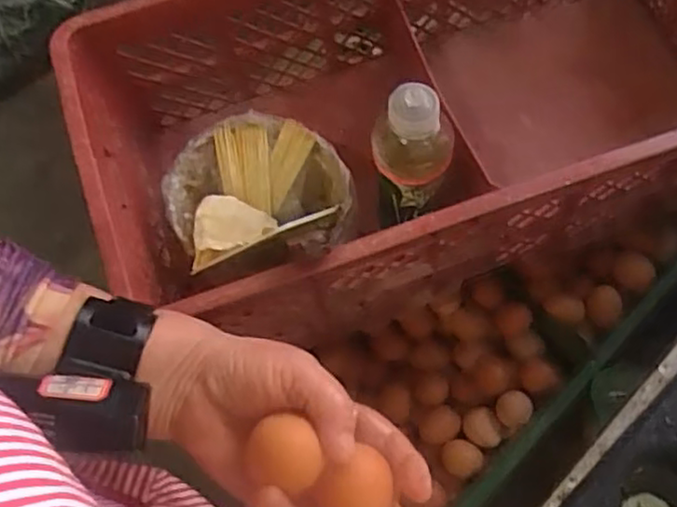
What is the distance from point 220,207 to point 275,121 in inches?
3.84

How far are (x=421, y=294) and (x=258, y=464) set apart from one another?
39.1 centimetres

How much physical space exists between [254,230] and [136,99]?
0.761 feet

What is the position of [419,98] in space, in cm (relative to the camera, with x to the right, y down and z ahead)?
(6.6, -12.1, 53.8)

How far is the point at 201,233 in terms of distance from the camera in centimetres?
60.3

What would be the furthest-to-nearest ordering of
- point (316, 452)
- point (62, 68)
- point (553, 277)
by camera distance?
point (553, 277) > point (62, 68) > point (316, 452)

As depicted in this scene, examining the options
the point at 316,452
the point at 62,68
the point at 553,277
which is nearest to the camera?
the point at 316,452

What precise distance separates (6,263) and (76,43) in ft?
1.264

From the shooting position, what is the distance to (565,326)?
72.7 centimetres

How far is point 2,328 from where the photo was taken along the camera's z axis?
34.5 cm

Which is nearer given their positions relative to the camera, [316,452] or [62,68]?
[316,452]

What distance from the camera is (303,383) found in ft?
1.132

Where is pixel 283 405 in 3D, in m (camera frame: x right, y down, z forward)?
(-0.026, 0.076, 0.346)

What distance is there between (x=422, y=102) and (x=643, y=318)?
36.3cm

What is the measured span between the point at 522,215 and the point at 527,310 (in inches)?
6.92

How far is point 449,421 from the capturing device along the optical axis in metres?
0.776

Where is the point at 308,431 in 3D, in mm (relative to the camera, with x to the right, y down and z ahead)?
(-13, 88, 340)

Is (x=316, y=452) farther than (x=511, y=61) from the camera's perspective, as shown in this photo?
No

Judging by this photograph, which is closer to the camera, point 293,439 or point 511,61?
point 293,439

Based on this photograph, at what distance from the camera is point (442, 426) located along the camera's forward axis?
2.550 ft

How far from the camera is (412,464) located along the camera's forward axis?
352mm

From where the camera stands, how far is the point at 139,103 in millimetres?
780

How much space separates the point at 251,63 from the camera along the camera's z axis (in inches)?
30.68
